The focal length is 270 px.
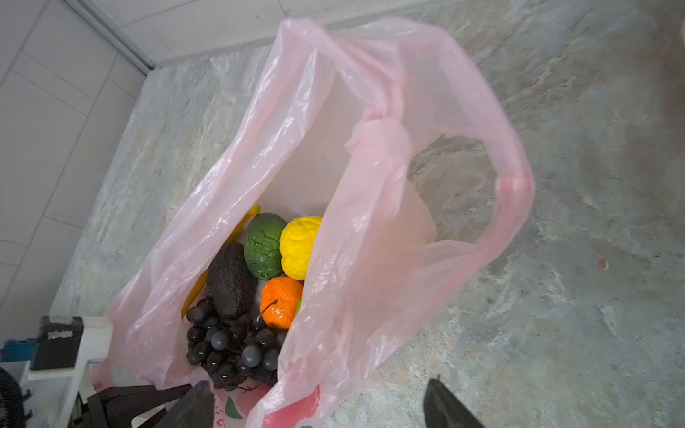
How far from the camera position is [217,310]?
0.289 m

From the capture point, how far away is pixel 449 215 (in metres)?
0.297

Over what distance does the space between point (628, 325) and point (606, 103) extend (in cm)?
18.9

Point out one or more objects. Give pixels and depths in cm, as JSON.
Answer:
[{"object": "fake fruits", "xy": [276, 272], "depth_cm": 29.6}]

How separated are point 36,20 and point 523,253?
873 mm

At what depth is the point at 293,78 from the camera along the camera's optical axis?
0.529ft

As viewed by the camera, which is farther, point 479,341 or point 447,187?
point 447,187

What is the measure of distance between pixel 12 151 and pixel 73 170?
0.305ft

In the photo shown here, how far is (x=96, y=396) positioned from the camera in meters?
0.193

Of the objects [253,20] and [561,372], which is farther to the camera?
[253,20]

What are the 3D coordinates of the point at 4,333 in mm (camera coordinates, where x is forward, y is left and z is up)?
(436, 639, -207)

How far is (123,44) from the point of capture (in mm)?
620

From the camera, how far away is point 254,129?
169mm

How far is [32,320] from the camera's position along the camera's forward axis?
0.472 m

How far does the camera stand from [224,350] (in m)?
0.271

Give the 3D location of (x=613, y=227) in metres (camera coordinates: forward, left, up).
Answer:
(0.253, -0.224, -0.012)

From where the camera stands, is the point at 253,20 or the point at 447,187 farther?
the point at 253,20

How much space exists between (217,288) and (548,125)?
0.375 m
